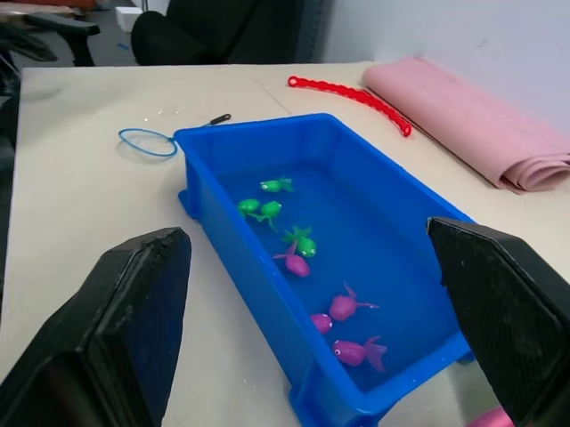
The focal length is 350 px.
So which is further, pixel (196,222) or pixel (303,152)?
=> pixel (303,152)
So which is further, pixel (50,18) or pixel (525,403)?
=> pixel (50,18)
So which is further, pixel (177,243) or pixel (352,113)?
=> pixel (352,113)
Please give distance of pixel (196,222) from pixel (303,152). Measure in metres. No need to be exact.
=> 0.15 meters
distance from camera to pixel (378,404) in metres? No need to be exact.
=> 0.17 meters
